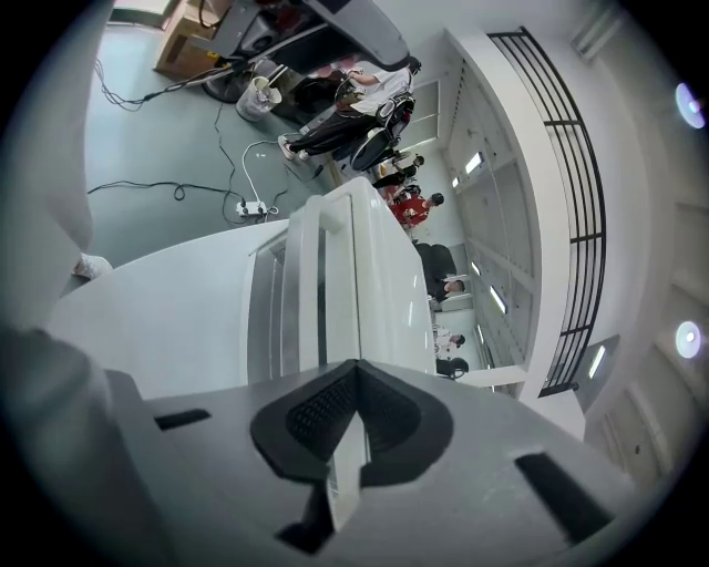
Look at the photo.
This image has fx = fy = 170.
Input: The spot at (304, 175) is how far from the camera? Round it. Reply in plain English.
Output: Roughly 5ft from the viewpoint.
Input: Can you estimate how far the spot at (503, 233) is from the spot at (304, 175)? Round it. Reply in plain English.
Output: Somewhere around 13ft.
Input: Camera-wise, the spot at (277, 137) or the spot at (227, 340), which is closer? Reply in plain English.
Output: It's the spot at (227, 340).
